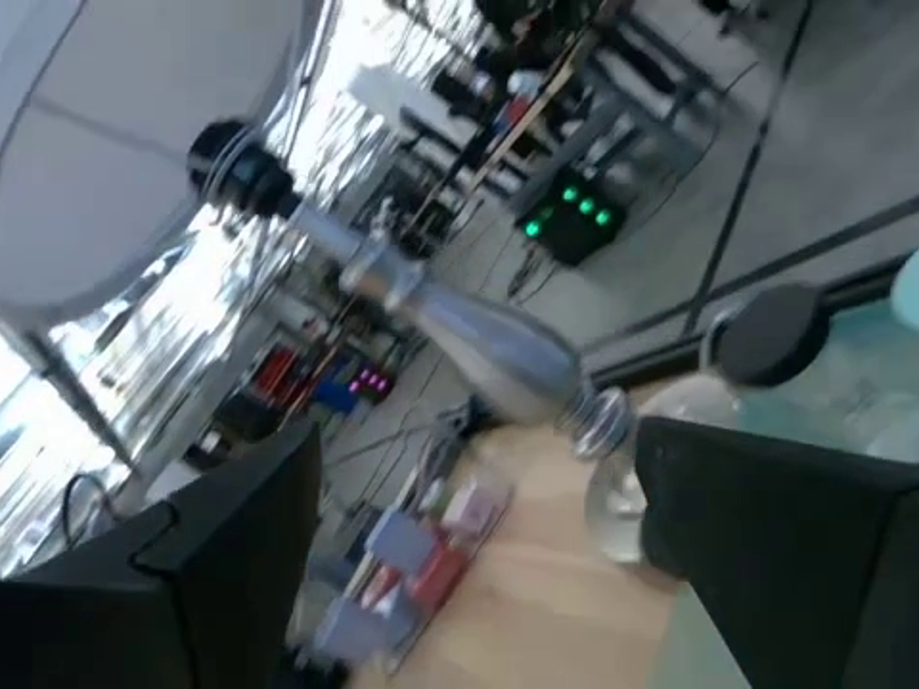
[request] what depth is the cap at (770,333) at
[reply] Around 23.3 centimeters.
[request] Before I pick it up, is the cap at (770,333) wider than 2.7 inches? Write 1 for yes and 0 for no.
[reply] 0
